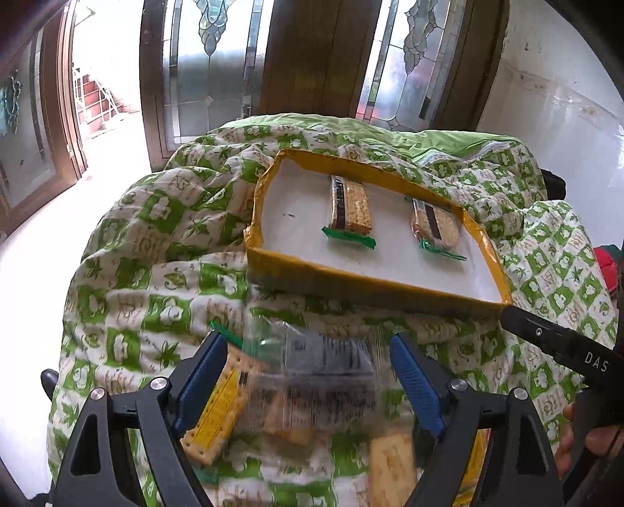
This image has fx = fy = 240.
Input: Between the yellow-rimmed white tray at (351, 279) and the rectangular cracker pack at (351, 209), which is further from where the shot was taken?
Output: rectangular cracker pack
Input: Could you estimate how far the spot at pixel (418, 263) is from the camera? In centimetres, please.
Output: 25.9
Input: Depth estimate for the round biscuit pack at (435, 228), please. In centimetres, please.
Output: 28.0
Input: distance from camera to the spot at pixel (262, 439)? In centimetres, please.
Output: 12.9
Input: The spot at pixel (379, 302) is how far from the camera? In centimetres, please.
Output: 19.5
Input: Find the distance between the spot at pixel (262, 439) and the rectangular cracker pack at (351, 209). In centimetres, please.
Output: 23.6
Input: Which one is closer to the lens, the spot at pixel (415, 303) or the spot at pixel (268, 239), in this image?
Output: spot at pixel (415, 303)
